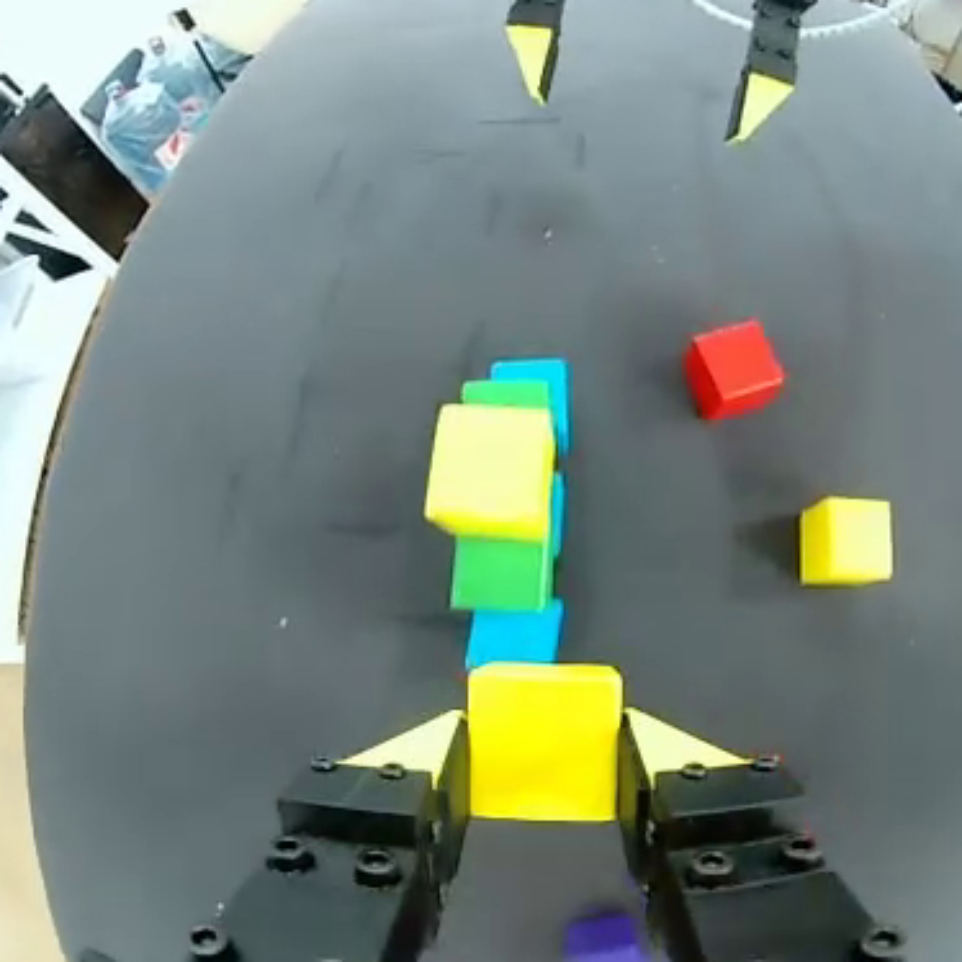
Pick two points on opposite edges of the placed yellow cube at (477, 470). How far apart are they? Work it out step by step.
Real size ≈ 3.2 cm
Endpoints: (430, 467), (551, 476)
Size in the image = √((551 − 430)² + (476 − 467)²) = 121 px
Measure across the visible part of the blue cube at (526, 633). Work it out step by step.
Real size ≈ 3.3 cm
Endpoints: (469, 639), (558, 630)
Size in the image = √((558 − 469)² + (639 − 630)²) = 89 px
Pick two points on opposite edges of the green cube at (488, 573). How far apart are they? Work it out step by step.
Real size ≈ 3.0 cm
Endpoints: (454, 572), (552, 577)
Size in the image = √((552 − 454)² + (577 − 572)²) = 98 px
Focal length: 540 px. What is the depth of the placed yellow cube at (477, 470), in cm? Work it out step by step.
Distance from the camera = focal length × real size / size in the image = 540 × 3.2 / 121 = 14.3 cm
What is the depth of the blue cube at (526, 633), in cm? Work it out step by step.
Distance from the camera = focal length × real size / size in the image = 540 × 3.3 / 89 = 20.0 cm
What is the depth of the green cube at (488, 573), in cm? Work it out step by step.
Distance from the camera = focal length × real size / size in the image = 540 × 3.0 / 98 = 16.5 cm
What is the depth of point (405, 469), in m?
0.239
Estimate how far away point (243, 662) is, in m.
0.225
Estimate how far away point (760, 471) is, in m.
0.228
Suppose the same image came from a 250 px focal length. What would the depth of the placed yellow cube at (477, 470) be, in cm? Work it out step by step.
Distance from the camera = focal length × real size / size in the image = 250 × 3.2 / 121 = 6.6 cm
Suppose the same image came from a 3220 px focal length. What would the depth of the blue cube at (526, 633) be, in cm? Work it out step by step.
Distance from the camera = focal length × real size / size in the image = 3220 × 3.3 / 89 = 119.4 cm
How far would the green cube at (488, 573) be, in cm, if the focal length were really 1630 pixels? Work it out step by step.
Distance from the camera = focal length × real size / size in the image = 1630 × 3.0 / 98 = 49.9 cm
